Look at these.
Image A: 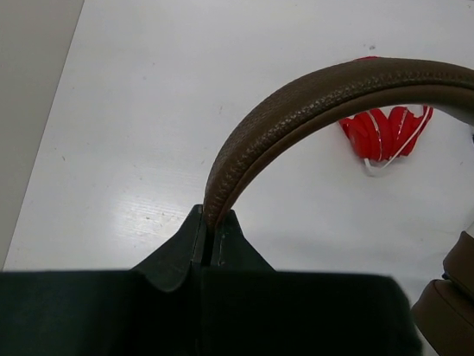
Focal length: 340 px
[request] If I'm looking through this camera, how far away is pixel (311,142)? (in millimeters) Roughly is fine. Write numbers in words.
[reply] six hundred five millimetres
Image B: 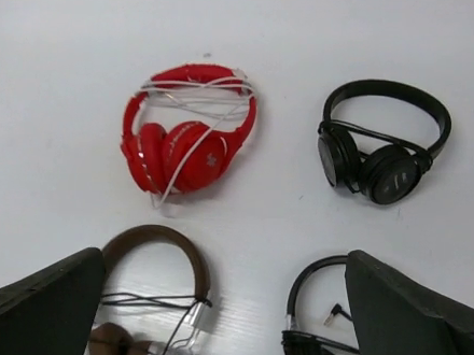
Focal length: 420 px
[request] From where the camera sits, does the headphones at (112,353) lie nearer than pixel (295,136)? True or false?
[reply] true
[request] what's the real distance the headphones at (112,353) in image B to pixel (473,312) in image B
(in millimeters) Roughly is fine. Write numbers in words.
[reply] three hundred ninety-five millimetres
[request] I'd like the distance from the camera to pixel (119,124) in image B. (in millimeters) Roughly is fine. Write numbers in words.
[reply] six hundred fourteen millimetres
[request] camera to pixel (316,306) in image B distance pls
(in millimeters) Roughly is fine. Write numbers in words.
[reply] four hundred sixty-two millimetres
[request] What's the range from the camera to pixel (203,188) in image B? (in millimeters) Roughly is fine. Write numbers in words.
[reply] five hundred forty-nine millimetres
